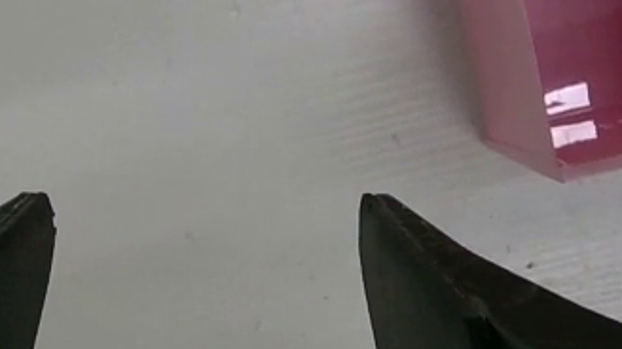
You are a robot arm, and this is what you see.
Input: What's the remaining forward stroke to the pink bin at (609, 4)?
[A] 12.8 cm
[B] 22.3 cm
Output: A
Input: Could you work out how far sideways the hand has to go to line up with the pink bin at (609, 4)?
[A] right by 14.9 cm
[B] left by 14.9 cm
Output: A
